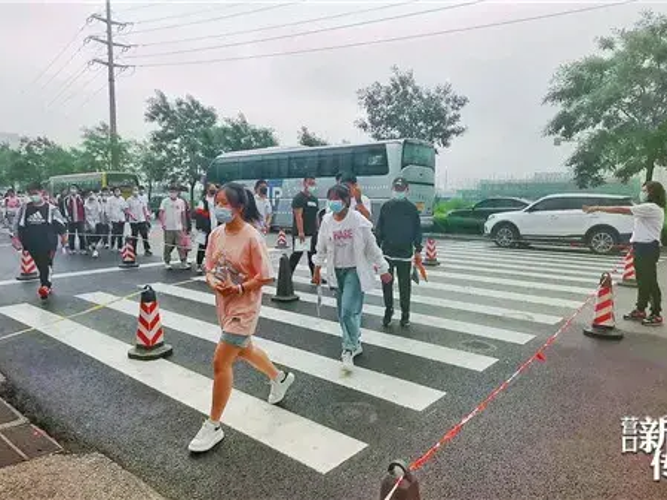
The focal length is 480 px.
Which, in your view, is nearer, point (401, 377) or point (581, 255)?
point (401, 377)

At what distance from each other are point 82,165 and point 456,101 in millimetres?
29717

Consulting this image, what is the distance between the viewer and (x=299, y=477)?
9.64ft

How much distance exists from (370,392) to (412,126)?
2417cm

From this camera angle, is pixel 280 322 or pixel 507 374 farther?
pixel 280 322

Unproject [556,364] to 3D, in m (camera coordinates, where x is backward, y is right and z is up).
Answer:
(-4.85, 2.23, -1.14)

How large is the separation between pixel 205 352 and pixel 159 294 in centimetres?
328

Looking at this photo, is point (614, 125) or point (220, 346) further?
point (614, 125)

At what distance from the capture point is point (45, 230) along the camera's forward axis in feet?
24.6

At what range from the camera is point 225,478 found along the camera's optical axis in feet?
9.58

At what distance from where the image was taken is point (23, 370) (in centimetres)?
476

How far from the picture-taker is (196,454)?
317cm

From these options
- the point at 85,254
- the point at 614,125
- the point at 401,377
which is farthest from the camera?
the point at 614,125

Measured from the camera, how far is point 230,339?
331 cm

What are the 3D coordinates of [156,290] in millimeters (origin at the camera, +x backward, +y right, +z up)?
(-8502, -3142, -711)

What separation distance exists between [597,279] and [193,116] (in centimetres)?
3343

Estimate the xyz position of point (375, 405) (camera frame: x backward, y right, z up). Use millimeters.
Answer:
(-3910, 335, -1264)

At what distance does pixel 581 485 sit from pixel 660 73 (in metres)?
18.4

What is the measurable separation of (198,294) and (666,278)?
9.40 meters

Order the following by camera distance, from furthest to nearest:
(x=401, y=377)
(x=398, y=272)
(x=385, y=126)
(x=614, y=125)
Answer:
(x=385, y=126) > (x=614, y=125) > (x=398, y=272) > (x=401, y=377)

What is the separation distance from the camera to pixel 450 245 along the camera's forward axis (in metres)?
16.7

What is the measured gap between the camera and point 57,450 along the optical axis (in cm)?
330

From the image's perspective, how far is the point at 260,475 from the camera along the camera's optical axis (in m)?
2.95
